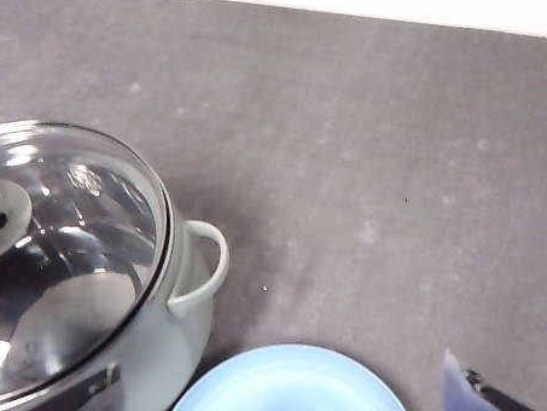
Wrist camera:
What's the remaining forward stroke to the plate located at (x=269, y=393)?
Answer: Approx. 261 millimeters.
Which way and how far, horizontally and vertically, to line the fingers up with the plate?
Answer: 13 millimeters left and 178 millimeters down.
